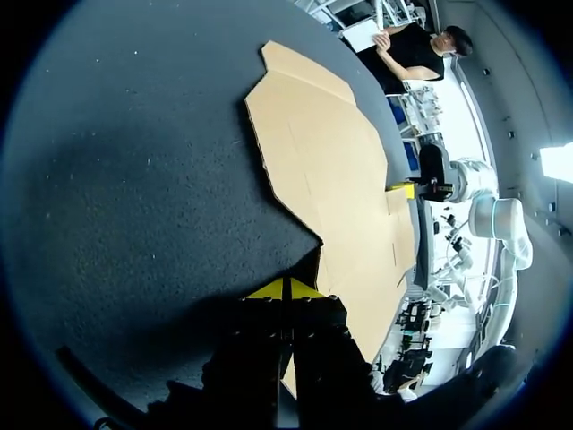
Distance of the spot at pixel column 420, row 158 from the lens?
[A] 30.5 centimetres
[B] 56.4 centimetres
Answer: [A]
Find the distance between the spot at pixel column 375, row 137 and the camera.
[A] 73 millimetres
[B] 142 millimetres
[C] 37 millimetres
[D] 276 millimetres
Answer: [D]
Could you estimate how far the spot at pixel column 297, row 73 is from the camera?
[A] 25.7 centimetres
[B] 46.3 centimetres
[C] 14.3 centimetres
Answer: [C]
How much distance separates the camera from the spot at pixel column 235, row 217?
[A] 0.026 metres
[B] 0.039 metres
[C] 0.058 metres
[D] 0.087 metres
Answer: [D]
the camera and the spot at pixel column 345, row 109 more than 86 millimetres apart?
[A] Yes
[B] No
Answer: [A]
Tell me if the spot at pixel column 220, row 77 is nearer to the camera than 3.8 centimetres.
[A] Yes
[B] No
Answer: [B]
